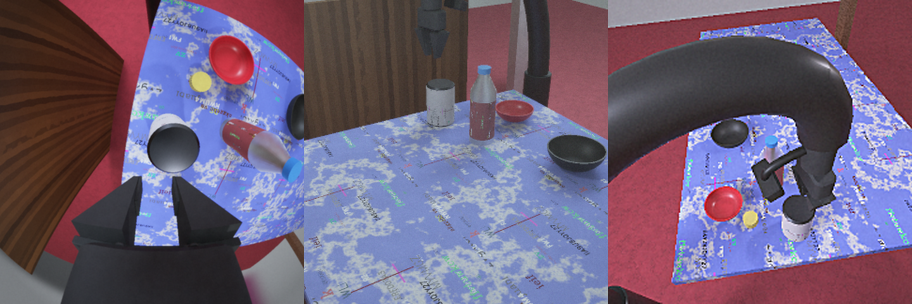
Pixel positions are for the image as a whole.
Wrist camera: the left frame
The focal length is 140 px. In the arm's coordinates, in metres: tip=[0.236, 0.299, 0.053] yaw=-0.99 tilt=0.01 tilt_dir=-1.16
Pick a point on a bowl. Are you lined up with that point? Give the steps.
Bowl: at (231, 59)
Going straight down, the gripper lands at: (157, 154)
Offset right in the picture ≈ 0.155 m
Offset up in the picture ≈ 0.172 m
Picture right, in the arm's axes = (cos(yaw), sin(yaw)) = (cos(-0.99), sin(-0.99)) = (0.549, -0.836)
Picture up, in the arm's axes = (-sin(yaw), cos(yaw)) = (0.836, 0.549)
Move = offset right * picture right + offset up * picture up = 0.155 * (0.549, -0.836) + 0.172 * (0.836, 0.549) = (0.229, -0.035) m
Target = tip + move = (0.236, 0.299) + (0.229, -0.035) = (0.465, 0.264) m
Length of the move = sqrt(0.229^2 + (-0.035)^2) = 0.232 m
Lined up (within 0.02 m)? 0.232 >= 0.02, so no
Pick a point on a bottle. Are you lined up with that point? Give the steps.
Bottle: at (259, 148)
Going straight down, the gripper lands at: (157, 154)
Offset right in the picture ≈ 0.142 m
Offset up in the picture ≈ 0.021 m
Picture right, in the arm's axes = (cos(yaw), sin(yaw)) = (cos(-0.99), sin(-0.99)) = (0.549, -0.836)
Picture up, in the arm's axes = (-sin(yaw), cos(yaw)) = (0.836, 0.549)
Move = offset right * picture right + offset up * picture up = 0.142 * (0.549, -0.836) + 0.021 * (0.836, 0.549) = (0.096, -0.107) m
Target = tip + move = (0.236, 0.299) + (0.096, -0.107) = (0.332, 0.192) m
Length of the move = sqrt(0.096^2 + (-0.107)^2) = 0.144 m
Lined up (within 0.02 m)? 0.144 >= 0.02, so no
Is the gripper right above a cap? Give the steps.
Cap: at (200, 82)
Going straight down, the gripper lands at: (157, 154)
Offset right in the picture ≈ 0.079 m
Offset up in the picture ≈ 0.107 m
Picture right, in the arm's axes = (cos(yaw), sin(yaw)) = (cos(-0.99), sin(-0.99)) = (0.549, -0.836)
Picture up, in the arm's axes = (-sin(yaw), cos(yaw)) = (0.836, 0.549)
Move = offset right * picture right + offset up * picture up = 0.079 * (0.549, -0.836) + 0.107 * (0.836, 0.549) = (0.133, -0.007) m
Target = tip + move = (0.236, 0.299) + (0.133, -0.007) = (0.369, 0.292) m
Length of the move = sqrt(0.133^2 + (-0.007)^2) = 0.133 m
Lined up (within 0.02 m)? 0.133 >= 0.02, so no
